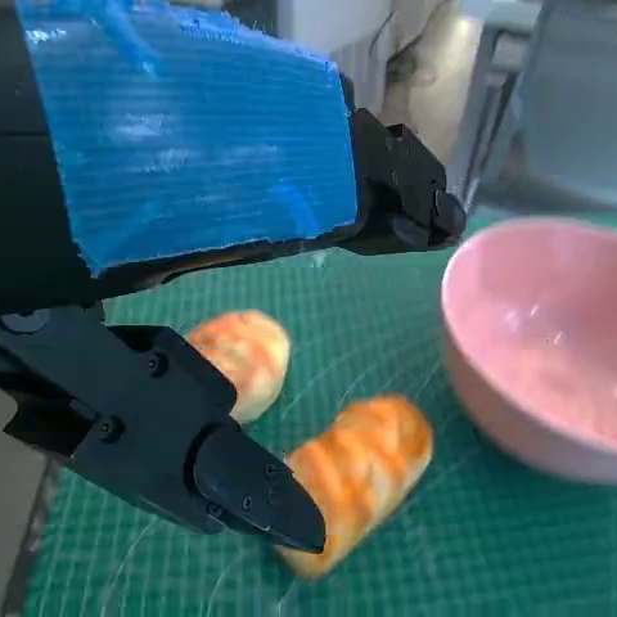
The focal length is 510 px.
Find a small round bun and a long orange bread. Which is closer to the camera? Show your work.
Small round bun: at (243, 359), depth: about 31.7 cm
Long orange bread: at (355, 474), depth: about 27.8 cm
Compare the depths: 27.8 < 31.7
Answer: long orange bread
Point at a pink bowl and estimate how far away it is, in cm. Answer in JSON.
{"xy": [606, 375], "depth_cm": 36.5}
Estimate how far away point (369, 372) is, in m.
0.38
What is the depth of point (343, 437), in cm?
29.1
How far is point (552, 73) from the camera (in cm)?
87.4
